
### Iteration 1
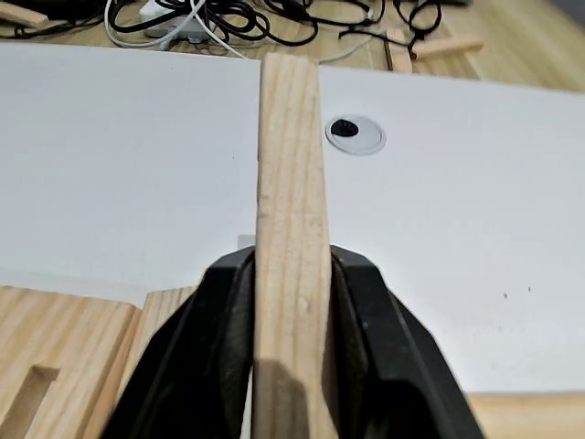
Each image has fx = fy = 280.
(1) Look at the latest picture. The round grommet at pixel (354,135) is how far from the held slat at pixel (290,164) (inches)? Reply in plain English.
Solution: About 7.8 inches apart.
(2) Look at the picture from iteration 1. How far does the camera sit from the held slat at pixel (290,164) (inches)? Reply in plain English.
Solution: Depth: 3.9 inches.

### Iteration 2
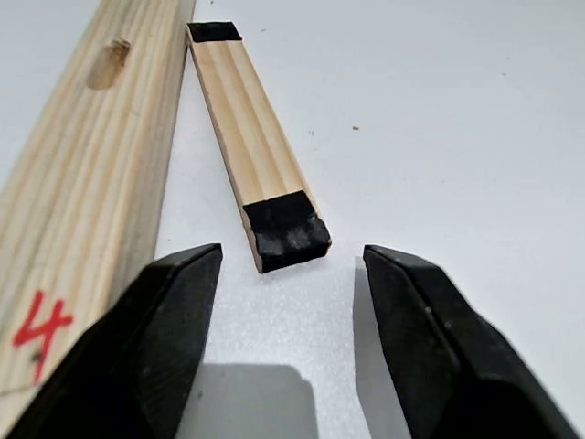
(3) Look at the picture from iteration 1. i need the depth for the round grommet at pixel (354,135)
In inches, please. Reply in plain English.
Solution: Roughly 10.7 inches.
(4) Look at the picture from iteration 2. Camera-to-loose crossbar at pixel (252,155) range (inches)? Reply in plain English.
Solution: 4.5 inches.
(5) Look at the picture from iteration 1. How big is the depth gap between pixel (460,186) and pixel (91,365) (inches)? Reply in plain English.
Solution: Pixel (460,186) is 4.5 inches farther back.
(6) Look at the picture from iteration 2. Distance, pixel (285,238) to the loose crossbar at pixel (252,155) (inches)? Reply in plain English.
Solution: Roughly 1.6 inches in a straight line.
